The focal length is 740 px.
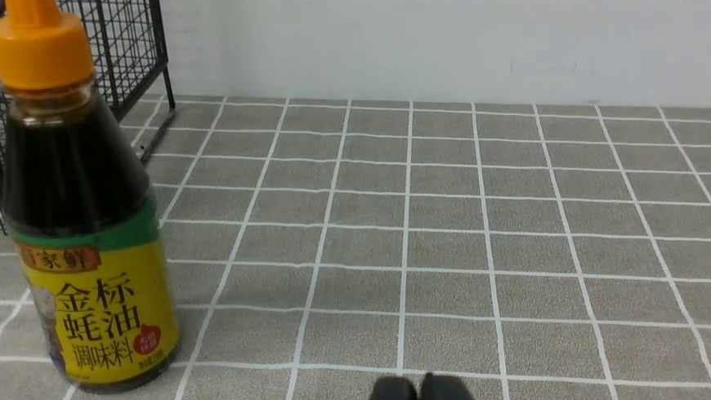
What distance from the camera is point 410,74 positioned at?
0.577 m

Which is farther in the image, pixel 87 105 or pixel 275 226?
pixel 275 226

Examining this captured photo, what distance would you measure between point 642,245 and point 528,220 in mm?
67

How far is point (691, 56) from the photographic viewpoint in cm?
55.7

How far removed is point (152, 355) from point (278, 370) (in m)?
0.057

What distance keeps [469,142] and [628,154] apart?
110 mm

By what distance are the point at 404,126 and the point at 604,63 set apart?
164mm

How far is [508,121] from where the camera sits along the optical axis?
556mm

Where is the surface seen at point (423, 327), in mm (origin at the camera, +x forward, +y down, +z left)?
(370, 65, -34)

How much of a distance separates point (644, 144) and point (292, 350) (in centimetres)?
31.4

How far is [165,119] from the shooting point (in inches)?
21.74

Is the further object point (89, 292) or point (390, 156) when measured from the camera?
point (390, 156)

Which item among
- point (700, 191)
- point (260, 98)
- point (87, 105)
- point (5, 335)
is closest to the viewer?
point (87, 105)

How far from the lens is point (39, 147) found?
10.71 inches

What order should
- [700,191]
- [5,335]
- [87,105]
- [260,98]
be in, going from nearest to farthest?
[87,105]
[5,335]
[700,191]
[260,98]

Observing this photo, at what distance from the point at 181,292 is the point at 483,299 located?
0.159 meters

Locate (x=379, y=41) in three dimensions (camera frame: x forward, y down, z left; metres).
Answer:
(0.561, -0.119, -0.018)

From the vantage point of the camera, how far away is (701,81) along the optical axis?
1.867ft

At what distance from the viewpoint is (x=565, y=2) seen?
53.7 centimetres

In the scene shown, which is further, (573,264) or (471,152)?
(471,152)

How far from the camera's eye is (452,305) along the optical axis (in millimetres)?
384

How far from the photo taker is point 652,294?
393 mm

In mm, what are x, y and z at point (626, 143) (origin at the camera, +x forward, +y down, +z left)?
(530, -41, -195)
